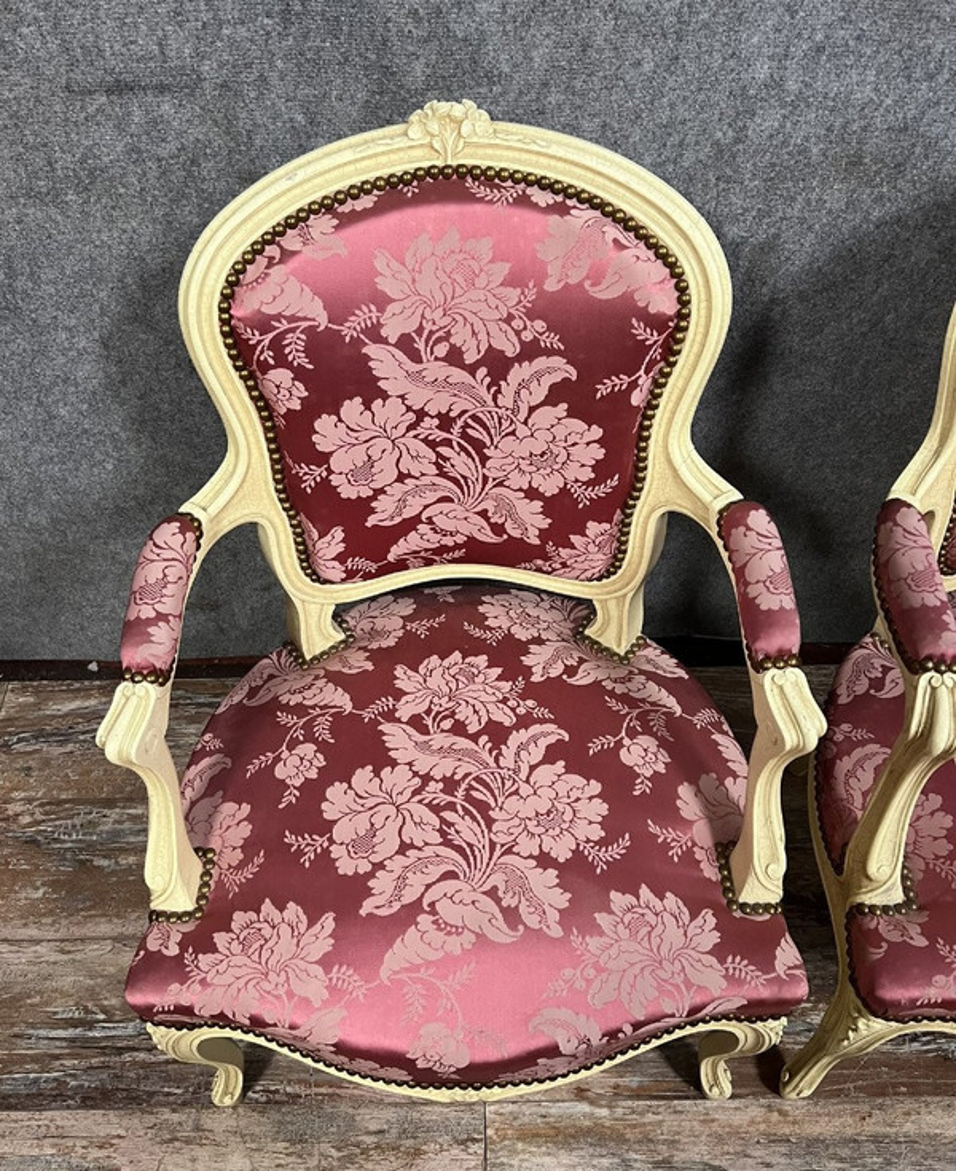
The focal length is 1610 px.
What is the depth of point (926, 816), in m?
1.615
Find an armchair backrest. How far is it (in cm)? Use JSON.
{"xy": [458, 360], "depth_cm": 154.7}
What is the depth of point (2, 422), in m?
1.944
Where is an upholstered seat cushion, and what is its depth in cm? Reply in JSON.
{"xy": [467, 853], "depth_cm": 156.6}
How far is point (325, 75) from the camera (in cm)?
161.2
